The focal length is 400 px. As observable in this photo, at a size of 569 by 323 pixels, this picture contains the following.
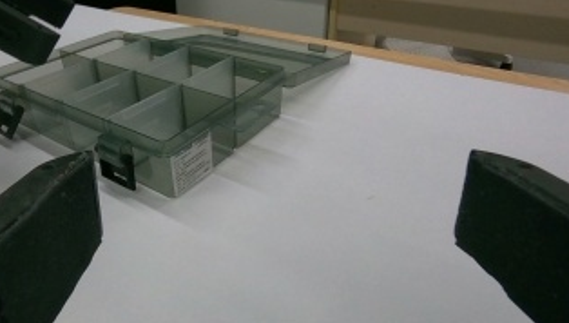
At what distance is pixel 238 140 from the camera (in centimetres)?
26.6

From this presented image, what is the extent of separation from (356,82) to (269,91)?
126 millimetres

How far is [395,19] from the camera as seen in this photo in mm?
1348

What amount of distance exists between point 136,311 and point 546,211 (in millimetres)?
154

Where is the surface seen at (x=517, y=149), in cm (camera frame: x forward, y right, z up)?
(28.2, 15.6, 0.8)

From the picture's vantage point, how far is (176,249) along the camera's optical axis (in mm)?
195

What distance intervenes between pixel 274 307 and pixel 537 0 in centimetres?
131.9

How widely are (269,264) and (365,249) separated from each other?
49mm

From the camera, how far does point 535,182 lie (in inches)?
2.92

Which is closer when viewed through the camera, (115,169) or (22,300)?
(22,300)

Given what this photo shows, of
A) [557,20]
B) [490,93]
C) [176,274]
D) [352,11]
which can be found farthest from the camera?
[352,11]

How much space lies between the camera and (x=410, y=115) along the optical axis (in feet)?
1.049

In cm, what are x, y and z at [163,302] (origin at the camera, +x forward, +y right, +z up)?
(17.0, -5.3, -6.1)

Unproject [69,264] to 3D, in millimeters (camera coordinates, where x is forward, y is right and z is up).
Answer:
(78, -44, -21)

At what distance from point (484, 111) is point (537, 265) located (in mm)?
285

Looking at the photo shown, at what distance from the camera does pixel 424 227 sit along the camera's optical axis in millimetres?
216

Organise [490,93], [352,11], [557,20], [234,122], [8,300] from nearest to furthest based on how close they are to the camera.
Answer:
[8,300] → [234,122] → [490,93] → [557,20] → [352,11]

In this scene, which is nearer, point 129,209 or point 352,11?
point 129,209

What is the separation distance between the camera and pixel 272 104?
0.289 m

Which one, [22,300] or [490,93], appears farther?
[490,93]

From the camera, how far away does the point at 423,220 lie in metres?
0.221

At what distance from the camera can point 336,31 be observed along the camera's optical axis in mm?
1456

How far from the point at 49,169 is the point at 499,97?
361 millimetres
